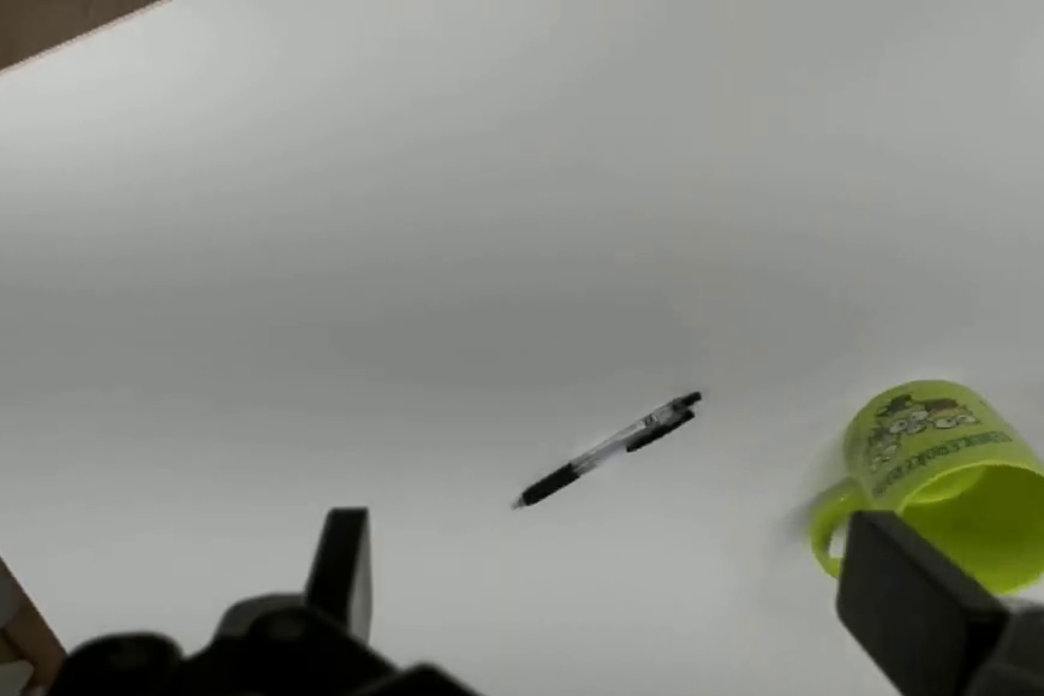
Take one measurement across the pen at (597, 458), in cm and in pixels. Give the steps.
Physical span: about 13.6 cm
Edge pixels: (517, 507), (700, 398)
Span in pixels = sqrt((700 - 517)^2 + (507 - 398)^2) = 213 px
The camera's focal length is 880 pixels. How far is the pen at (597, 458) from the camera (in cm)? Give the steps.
Distance from the camera = focal length * physical span / span in pixels = 880 * 13.6 / 213 = 56.2 cm
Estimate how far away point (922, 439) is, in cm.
44.1
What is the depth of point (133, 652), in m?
0.107
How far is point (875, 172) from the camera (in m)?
0.451
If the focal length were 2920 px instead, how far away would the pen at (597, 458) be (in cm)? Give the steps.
Distance from the camera = focal length * physical span / span in pixels = 2920 * 13.6 / 213 = 186.4 cm
